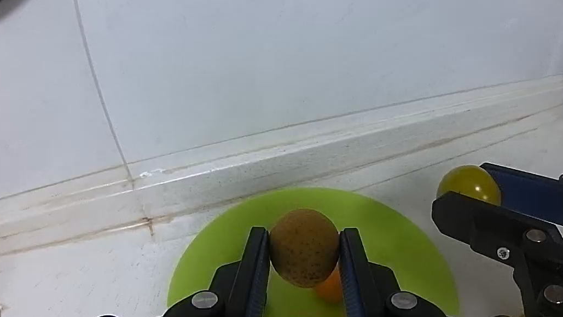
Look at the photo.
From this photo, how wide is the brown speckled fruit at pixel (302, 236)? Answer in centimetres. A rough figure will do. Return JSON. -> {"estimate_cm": 2}
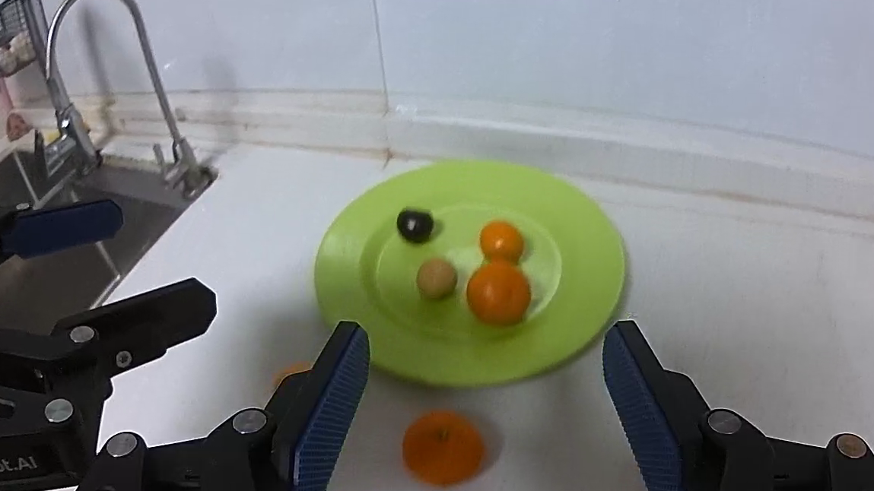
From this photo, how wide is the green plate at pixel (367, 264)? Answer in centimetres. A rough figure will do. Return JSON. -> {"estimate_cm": 21}
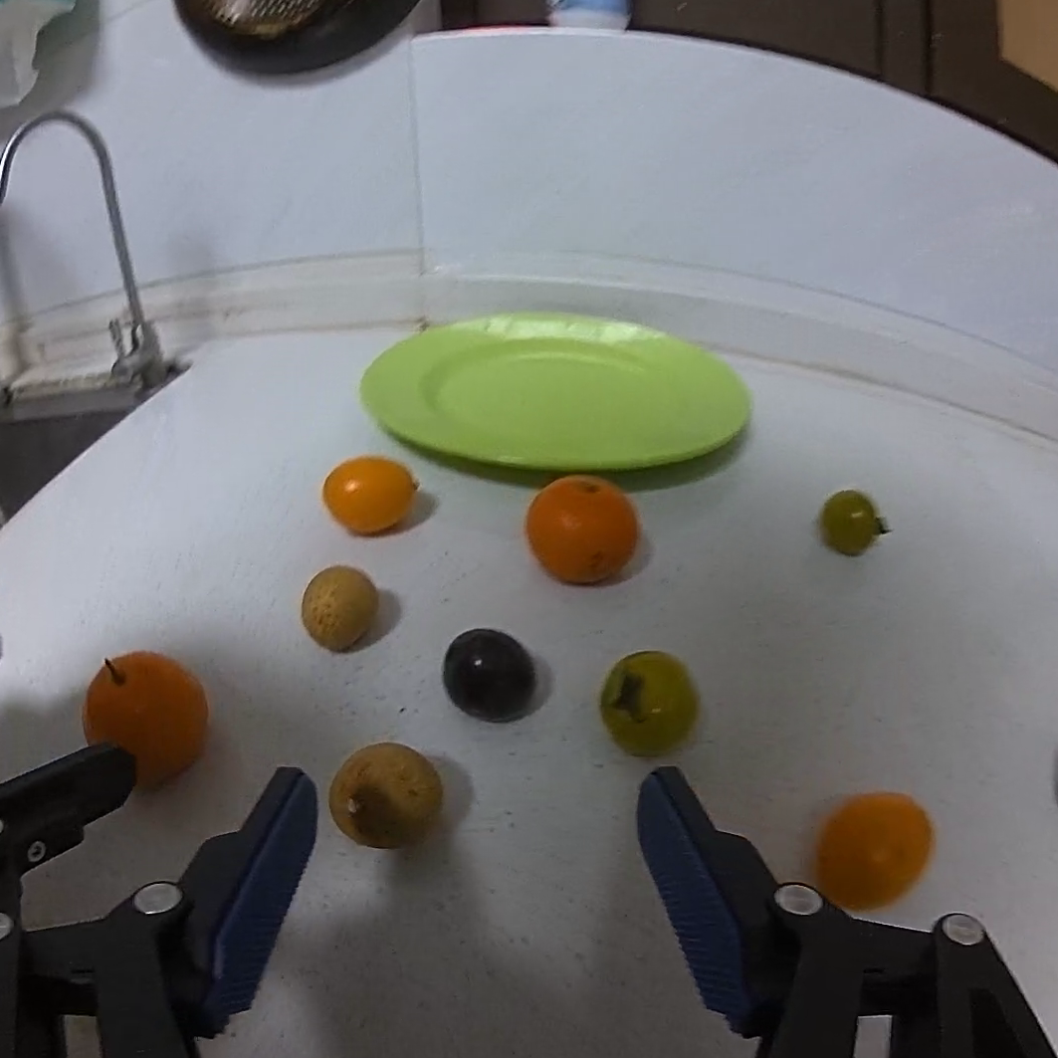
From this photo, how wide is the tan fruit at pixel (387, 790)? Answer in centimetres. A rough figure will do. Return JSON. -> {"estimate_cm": 3}
